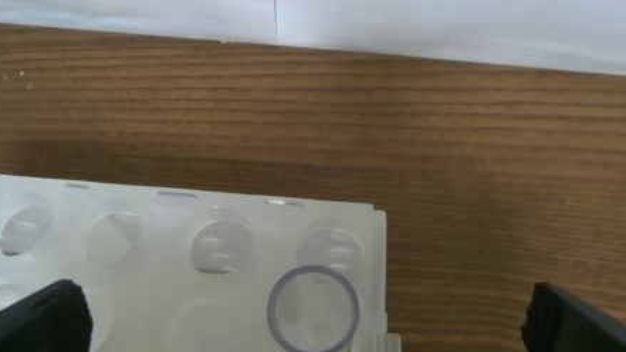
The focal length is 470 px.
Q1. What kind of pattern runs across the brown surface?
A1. It has a streaky wood-grain pattern of darker and lighter brown lines.

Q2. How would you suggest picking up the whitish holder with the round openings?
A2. Grip its outer edges and keep it level.

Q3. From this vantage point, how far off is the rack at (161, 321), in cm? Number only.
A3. 12.5

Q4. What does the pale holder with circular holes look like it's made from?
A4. It looks like it is made of translucent plastic.

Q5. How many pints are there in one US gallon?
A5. Eight pints

